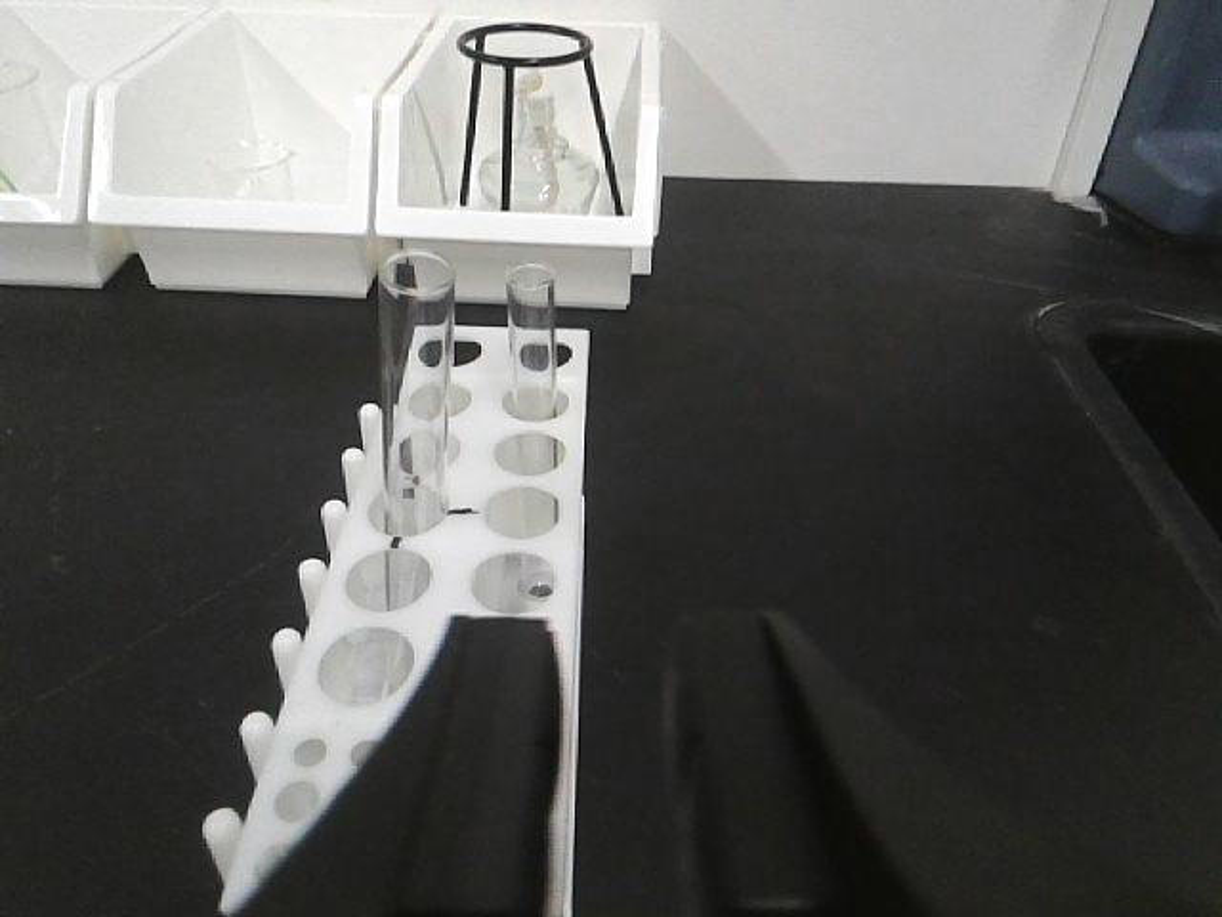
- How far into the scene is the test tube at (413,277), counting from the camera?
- 23cm.
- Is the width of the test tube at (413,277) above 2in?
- Nope.
